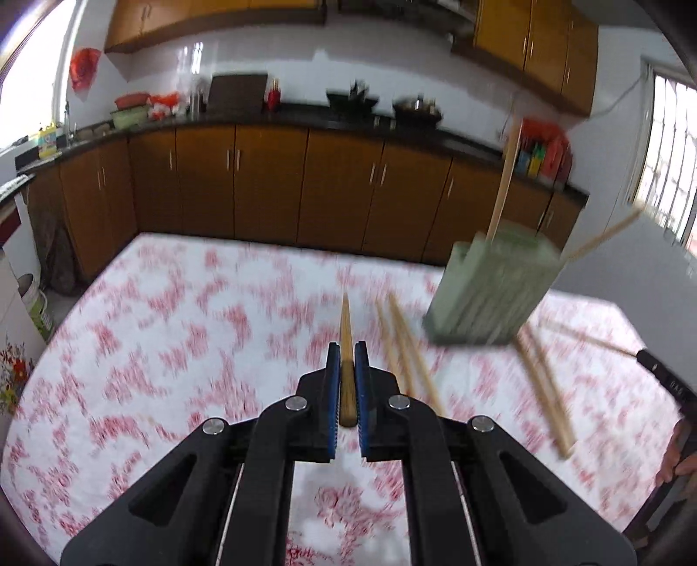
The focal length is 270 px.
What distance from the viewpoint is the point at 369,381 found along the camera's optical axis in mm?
93

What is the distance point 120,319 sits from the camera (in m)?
0.231

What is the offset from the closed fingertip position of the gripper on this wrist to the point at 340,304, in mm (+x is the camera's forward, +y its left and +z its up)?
(202, 9, 8)

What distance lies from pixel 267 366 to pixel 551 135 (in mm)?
2290

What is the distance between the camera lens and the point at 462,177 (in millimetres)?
1309

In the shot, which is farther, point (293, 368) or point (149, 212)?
point (149, 212)

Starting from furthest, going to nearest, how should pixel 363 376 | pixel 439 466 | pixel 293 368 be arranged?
pixel 293 368 → pixel 363 376 → pixel 439 466

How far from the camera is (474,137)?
1647 mm

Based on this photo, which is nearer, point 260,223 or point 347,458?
point 347,458

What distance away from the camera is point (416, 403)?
0.077 m

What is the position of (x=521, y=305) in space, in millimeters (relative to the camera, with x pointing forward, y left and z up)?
(270, -206, -27)

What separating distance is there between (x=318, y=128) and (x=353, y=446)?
1319 millimetres

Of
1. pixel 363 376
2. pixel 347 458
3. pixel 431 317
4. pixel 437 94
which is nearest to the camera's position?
pixel 363 376

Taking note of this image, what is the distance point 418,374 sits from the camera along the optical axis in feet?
0.875

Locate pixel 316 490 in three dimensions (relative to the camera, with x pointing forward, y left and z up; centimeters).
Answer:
(15.8, 2.4, -15.7)

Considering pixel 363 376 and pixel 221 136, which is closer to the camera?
pixel 363 376

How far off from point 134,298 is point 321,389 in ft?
1.027

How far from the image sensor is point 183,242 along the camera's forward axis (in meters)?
0.379

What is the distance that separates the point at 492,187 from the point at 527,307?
1361 mm

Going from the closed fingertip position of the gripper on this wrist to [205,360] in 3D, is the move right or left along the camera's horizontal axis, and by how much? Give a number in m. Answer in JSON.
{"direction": "left", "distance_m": 0.140}

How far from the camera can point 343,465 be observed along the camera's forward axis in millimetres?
179

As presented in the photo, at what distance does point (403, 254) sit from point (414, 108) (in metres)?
0.885

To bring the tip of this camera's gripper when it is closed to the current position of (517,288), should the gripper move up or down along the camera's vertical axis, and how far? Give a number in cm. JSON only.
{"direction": "up", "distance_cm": 2.9}

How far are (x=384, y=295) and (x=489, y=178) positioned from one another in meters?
1.361

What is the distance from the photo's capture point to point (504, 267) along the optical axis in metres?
0.230

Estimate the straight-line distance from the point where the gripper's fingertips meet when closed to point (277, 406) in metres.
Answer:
0.059

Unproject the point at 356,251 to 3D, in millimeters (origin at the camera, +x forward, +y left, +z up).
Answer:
(1590, -50, 184)
